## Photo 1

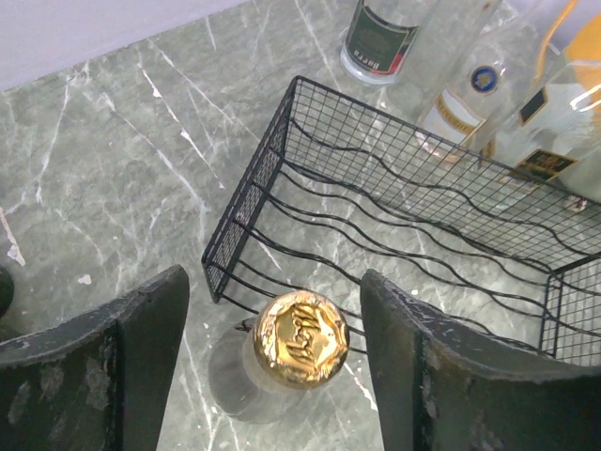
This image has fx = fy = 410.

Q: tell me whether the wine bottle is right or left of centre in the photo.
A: right
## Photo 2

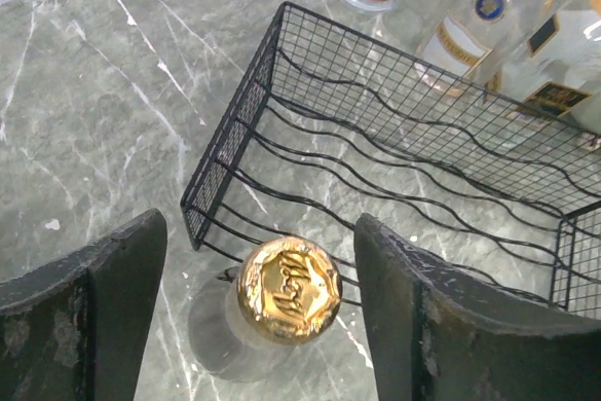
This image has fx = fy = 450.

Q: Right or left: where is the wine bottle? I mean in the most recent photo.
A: right
